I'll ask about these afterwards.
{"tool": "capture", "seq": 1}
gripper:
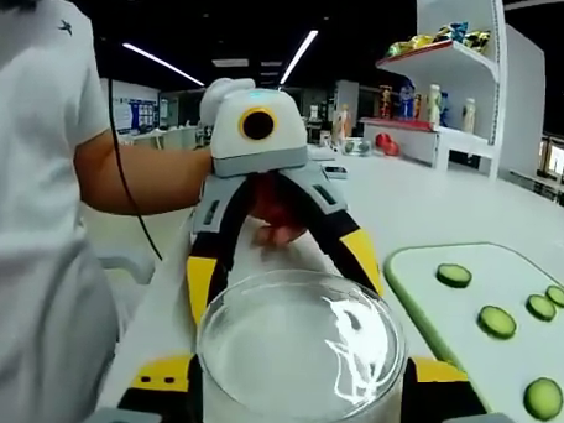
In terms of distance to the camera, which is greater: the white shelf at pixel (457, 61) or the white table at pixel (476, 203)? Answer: the white shelf
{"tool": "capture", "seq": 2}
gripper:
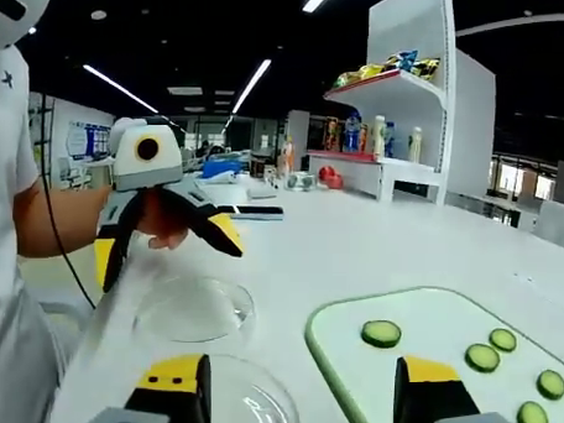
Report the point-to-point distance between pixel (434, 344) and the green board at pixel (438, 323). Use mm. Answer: 36 millimetres
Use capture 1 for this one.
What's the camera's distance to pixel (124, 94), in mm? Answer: 4975 millimetres
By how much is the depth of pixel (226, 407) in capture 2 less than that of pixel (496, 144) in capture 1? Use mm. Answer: 689 millimetres
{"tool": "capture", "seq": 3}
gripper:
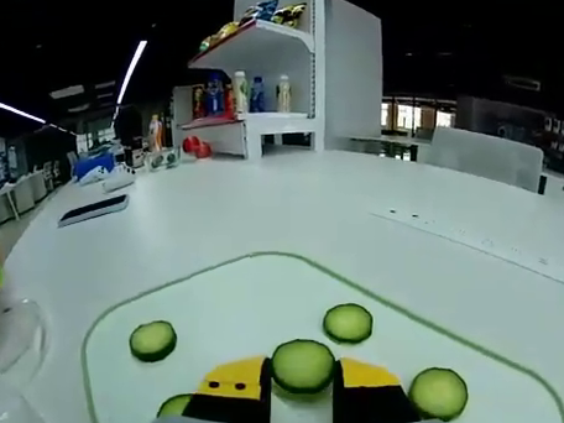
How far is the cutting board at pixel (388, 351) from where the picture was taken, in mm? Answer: 124 millimetres
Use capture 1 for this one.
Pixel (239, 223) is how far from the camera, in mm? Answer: 207 millimetres
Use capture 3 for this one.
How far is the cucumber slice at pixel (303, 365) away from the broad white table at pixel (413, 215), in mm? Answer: 302 millimetres
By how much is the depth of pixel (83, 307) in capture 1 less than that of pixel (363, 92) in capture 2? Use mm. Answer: 985 millimetres
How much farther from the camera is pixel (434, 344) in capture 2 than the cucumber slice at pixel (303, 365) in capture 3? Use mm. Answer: 65 millimetres
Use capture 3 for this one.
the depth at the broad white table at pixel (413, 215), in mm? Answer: 337 millimetres
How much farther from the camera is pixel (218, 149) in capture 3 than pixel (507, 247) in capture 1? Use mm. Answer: 780 millimetres
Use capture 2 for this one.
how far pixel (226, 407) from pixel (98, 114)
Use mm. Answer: 7273 millimetres
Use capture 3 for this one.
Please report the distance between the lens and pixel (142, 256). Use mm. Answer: 257 millimetres
